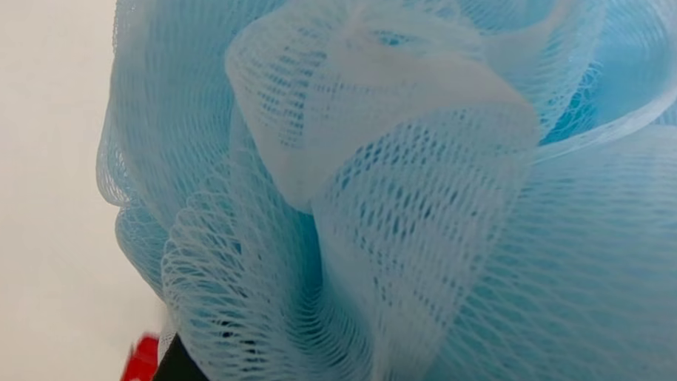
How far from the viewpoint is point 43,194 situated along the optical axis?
0.313 m

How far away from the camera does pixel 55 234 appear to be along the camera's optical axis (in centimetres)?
30.6

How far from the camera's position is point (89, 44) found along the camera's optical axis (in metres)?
0.347

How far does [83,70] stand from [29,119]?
0.050 metres

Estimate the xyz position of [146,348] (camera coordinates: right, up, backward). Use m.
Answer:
(-0.086, -0.070, -0.215)

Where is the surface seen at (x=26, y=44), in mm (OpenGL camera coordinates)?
(-228, 106, -343)

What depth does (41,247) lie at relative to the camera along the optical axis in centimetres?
30.3

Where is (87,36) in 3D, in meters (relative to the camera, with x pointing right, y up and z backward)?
(-0.186, 0.114, -0.349)

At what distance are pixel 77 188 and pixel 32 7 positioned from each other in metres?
0.153

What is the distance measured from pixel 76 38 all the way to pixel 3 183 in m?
0.117

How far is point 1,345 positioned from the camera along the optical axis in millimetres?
285

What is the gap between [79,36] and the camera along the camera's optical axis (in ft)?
1.143

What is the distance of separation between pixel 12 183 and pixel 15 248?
0.044m

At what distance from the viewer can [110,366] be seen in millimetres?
286

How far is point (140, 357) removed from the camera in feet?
0.697

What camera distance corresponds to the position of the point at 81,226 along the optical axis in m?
0.309
